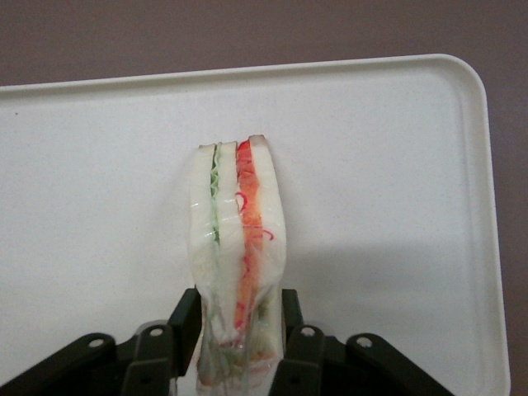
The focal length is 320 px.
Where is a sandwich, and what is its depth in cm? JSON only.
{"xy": [237, 223], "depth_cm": 15.0}
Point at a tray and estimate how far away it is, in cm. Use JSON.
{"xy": [396, 165], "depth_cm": 22.9}
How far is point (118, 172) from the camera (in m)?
0.220
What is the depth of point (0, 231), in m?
0.217
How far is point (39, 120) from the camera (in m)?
0.218
